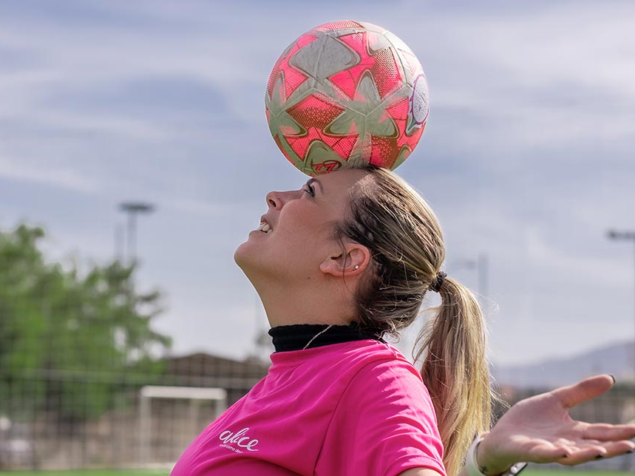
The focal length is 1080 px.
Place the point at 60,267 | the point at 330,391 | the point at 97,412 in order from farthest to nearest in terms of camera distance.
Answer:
the point at 60,267, the point at 97,412, the point at 330,391

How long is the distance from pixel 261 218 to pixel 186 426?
1994cm

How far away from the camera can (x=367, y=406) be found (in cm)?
169

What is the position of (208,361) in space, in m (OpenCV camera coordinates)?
(-1.78, 2.02, 17.82)

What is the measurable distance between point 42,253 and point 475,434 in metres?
23.8

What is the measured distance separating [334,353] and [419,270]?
0.23 metres

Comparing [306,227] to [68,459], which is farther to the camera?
[68,459]

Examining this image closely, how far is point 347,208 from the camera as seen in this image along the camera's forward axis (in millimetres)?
2005

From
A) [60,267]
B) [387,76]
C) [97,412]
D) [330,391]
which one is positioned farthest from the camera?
[60,267]

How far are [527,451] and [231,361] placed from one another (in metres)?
16.5

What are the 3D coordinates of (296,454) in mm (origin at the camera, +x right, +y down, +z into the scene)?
(-34, 352, 1766)

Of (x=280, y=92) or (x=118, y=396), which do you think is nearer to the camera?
(x=280, y=92)

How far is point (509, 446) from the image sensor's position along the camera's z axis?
1.34 meters

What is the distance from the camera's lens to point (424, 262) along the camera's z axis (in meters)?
2.00

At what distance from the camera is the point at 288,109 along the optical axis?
2.47m

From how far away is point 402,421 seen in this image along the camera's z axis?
1.62 metres

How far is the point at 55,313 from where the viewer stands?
932 inches

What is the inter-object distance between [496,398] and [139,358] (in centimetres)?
1768

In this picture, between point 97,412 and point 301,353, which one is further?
point 97,412

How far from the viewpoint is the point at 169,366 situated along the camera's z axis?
1834cm

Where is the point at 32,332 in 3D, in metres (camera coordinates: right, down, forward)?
(-5.54, 1.85, 21.20)

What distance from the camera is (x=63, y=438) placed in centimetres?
2256

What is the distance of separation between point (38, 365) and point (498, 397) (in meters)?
20.1
